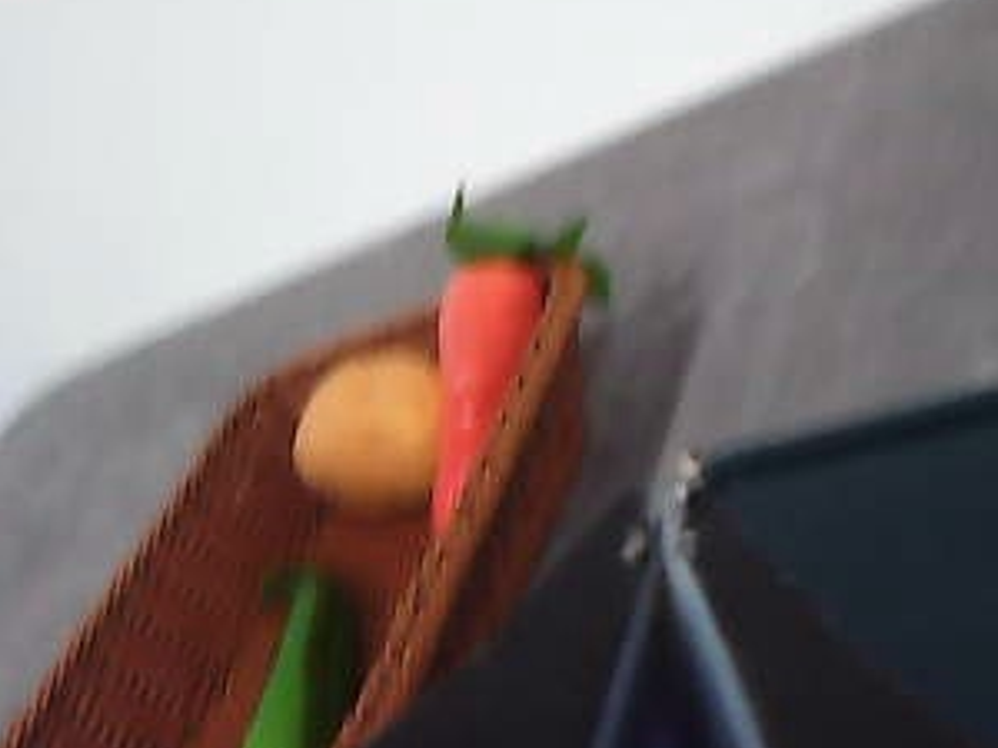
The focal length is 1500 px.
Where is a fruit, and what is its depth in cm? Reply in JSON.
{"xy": [374, 430], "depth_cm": 57.9}
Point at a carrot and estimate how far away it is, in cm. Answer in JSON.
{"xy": [477, 360], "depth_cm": 56.2}
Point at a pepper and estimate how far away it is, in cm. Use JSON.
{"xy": [287, 693], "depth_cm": 49.2}
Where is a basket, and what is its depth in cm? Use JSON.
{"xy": [154, 659], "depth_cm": 56.9}
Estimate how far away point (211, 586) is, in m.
0.60
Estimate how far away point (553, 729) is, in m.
0.09
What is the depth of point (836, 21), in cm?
80.9
